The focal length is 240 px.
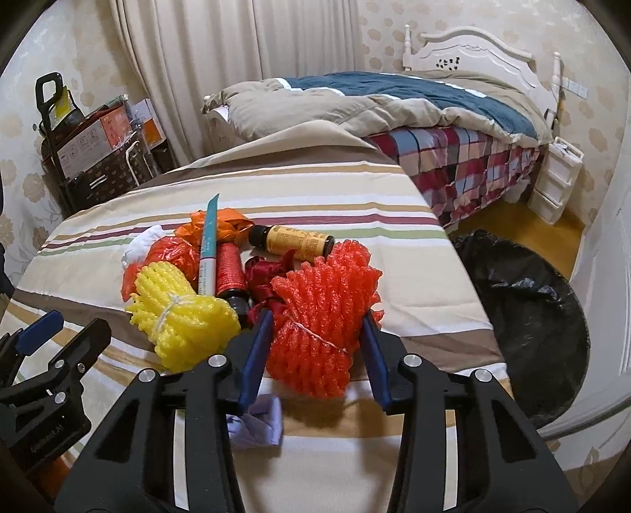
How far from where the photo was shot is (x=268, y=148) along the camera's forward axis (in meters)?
0.332

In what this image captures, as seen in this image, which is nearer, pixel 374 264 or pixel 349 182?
pixel 374 264

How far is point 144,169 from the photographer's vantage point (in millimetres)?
1007

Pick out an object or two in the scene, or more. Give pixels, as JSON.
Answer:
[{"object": "black bin bag", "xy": [524, 315]}, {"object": "red foam net", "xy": [322, 315]}]

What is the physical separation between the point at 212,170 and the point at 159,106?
1.650 metres

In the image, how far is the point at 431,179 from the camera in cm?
57.3

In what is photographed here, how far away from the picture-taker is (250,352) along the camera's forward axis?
82 millimetres

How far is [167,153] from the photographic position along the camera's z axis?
1.481 metres

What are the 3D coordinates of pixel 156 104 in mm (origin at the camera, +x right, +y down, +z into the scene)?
(-1155, -1089, 1227)

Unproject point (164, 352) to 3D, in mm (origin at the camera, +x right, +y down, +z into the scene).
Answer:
(-80, 52, 103)

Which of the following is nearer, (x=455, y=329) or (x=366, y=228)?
(x=455, y=329)

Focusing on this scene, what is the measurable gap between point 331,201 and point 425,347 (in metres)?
0.174

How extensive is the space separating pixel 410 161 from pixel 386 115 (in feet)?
0.414

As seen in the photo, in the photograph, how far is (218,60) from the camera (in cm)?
128.5

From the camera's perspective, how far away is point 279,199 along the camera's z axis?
0.266m

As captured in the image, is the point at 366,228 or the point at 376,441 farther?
the point at 366,228

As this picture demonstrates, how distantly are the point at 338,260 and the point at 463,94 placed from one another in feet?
4.495

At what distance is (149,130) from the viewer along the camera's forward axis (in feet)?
3.944
